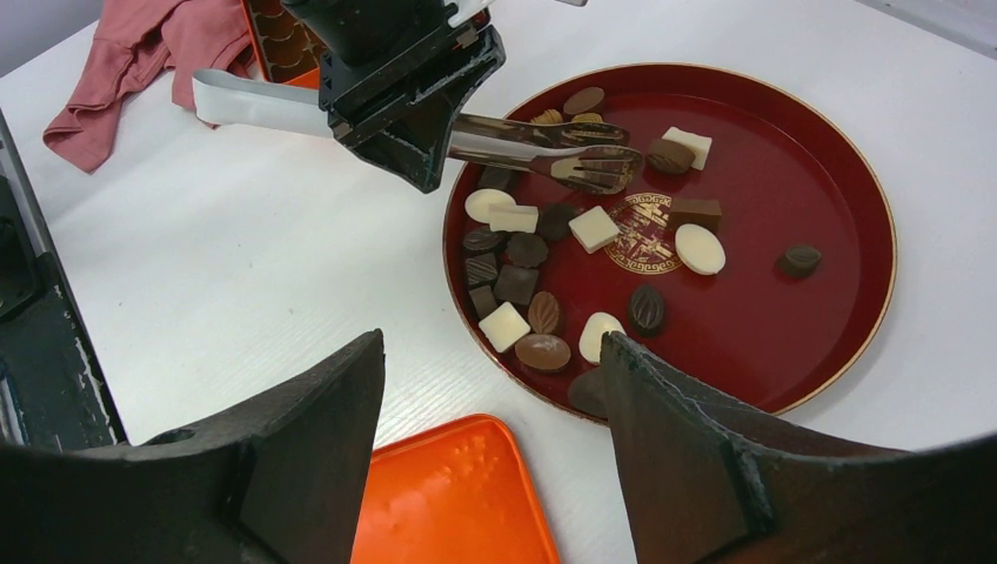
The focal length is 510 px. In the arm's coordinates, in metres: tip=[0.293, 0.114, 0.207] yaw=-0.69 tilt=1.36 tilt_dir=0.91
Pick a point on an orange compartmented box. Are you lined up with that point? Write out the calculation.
Orange compartmented box: pixel (452, 510)
Spot straight below the gripper: (542, 450)
Offset right in the image: about -0.058 m
Offset up in the image: about -0.035 m
Image right, in the arm's axes = (cos(yaw), sin(yaw)) = (cos(-0.69), sin(-0.69)) = (0.771, -0.637)
Image up, in the arm's axes = (-sin(yaw), cos(yaw)) = (0.637, 0.771)
Move = offset right * image right + offset up * image up = -0.058 * (0.771, -0.637) + (-0.035) * (0.637, 0.771) = (-0.067, 0.010) m
New position = tip + move = (0.293, 0.114) + (-0.067, 0.010) = (0.226, 0.124) m
Distance to move = sqrt((-0.067)^2 + 0.010^2) = 0.068 m
Lined up (within 0.02 m)? 0.068 >= 0.02, so no
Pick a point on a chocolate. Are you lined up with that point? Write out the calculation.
Chocolate: pixel (517, 279)
Spot straight below the gripper: (542, 450)
Offset right in the image: about -0.010 m
Offset up in the image: about 0.113 m
Image right, in the arm's axes = (cos(yaw), sin(yaw)) = (cos(-0.69), sin(-0.69)) = (0.771, -0.637)
Image up, in the arm's axes = (-sin(yaw), cos(yaw)) = (0.637, 0.771)
Move = offset right * image right + offset up * image up = -0.010 * (0.771, -0.637) + 0.113 * (0.637, 0.771) = (0.064, 0.093) m
New position = tip + move = (0.293, 0.114) + (0.064, 0.093) = (0.357, 0.207) m
Distance to move = sqrt(0.064^2 + 0.093^2) = 0.113 m
Lined up (within 0.02 m)? 0.113 >= 0.02, so no
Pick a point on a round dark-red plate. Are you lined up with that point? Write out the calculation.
Round dark-red plate: pixel (767, 334)
Spot straight below the gripper: (542, 450)
Offset right in the image: about 0.149 m
Offset up in the image: about 0.067 m
Image right, in the arm's axes = (cos(yaw), sin(yaw)) = (cos(-0.69), sin(-0.69)) = (0.771, -0.637)
Image up, in the arm's axes = (-sin(yaw), cos(yaw)) = (0.637, 0.771)
Move = offset right * image right + offset up * image up = 0.149 * (0.771, -0.637) + 0.067 * (0.637, 0.771) = (0.158, -0.043) m
New position = tip + move = (0.293, 0.114) + (0.158, -0.043) = (0.451, 0.071) m
Distance to move = sqrt(0.158^2 + (-0.043)^2) = 0.164 m
Lined up (within 0.02 m)? 0.164 >= 0.02, so no
